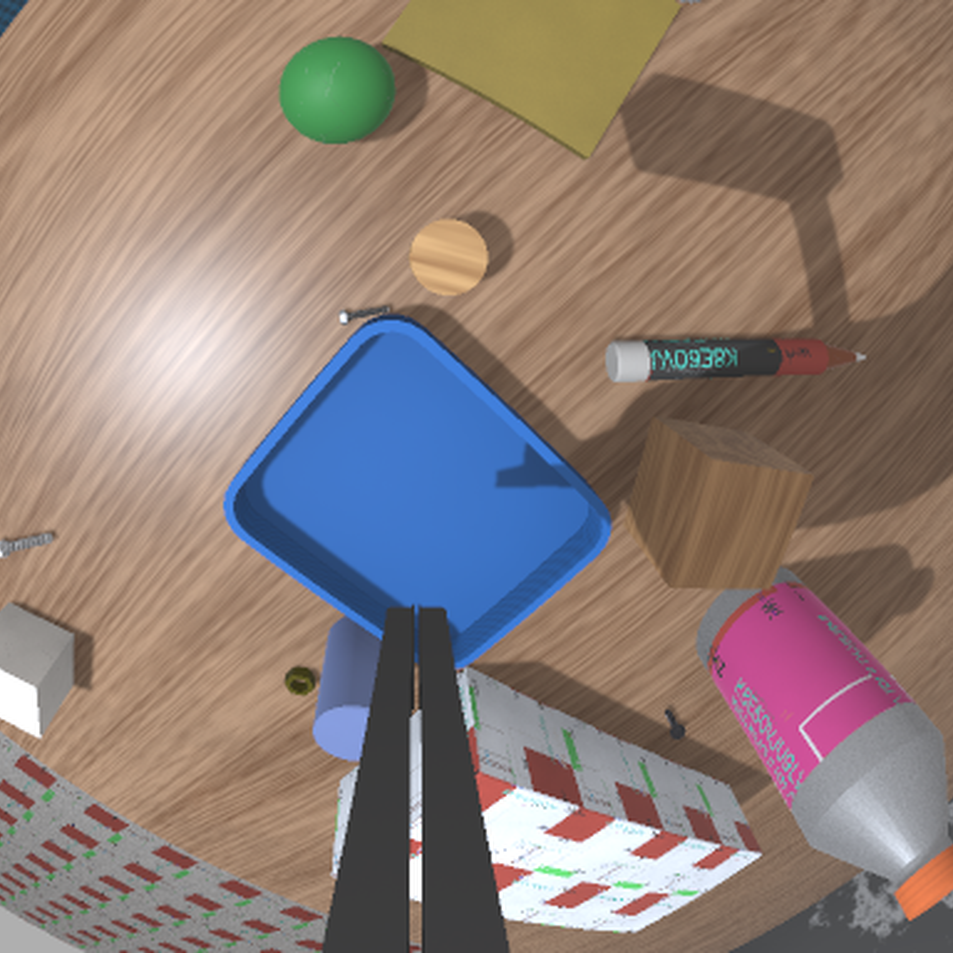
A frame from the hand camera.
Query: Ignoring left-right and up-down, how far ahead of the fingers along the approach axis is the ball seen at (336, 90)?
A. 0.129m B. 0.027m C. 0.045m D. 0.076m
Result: C.
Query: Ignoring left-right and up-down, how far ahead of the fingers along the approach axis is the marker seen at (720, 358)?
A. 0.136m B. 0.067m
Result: B.
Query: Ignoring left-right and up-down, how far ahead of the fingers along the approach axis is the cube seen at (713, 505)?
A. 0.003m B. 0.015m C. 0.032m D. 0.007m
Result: C.
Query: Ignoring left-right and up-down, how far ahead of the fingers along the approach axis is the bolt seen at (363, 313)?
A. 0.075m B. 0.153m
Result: A.
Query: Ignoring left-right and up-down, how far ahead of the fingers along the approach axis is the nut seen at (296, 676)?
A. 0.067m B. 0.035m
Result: A.
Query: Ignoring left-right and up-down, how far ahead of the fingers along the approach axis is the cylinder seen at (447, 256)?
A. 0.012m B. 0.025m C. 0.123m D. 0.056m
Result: D.
